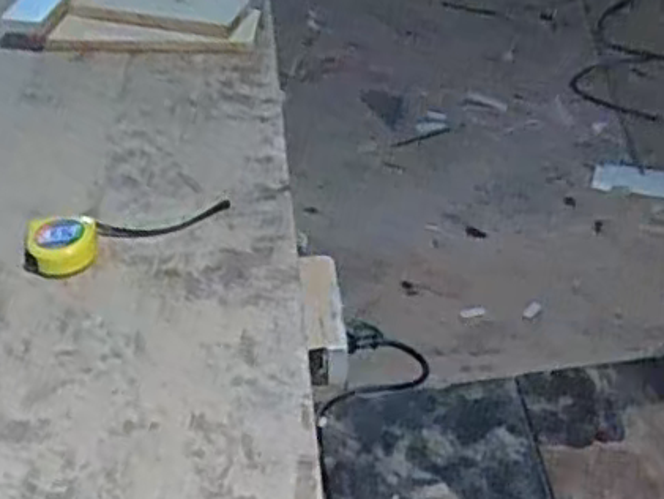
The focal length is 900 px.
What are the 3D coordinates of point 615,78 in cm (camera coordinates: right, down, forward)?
(88.1, -53.1, 277.1)

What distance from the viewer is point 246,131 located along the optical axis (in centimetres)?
109.6

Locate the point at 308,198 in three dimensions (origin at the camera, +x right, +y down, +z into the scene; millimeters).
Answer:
(-62, -135, 2393)

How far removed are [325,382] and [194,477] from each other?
232mm

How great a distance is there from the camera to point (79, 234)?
0.918m

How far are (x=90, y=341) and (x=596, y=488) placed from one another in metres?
1.112

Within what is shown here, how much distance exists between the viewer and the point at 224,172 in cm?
104.2

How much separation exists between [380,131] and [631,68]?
0.870 meters

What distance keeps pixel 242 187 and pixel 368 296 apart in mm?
1159

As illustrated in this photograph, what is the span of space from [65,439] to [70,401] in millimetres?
40

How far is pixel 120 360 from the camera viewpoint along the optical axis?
83.9 centimetres

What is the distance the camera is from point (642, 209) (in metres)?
2.210

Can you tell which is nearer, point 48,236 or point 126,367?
point 126,367

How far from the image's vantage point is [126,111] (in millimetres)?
1138

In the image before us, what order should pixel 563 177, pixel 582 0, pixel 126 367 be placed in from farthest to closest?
pixel 582 0 → pixel 563 177 → pixel 126 367

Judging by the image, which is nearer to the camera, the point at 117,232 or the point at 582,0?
the point at 117,232

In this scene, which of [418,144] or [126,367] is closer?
[126,367]

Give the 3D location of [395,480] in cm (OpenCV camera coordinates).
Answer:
(11.7, 42.8, 167.0)

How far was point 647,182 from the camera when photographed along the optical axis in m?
2.282

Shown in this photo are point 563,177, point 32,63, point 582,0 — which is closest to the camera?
point 32,63

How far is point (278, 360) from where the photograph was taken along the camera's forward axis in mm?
841

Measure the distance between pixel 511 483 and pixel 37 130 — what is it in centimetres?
103.6

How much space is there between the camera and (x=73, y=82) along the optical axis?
3.931ft
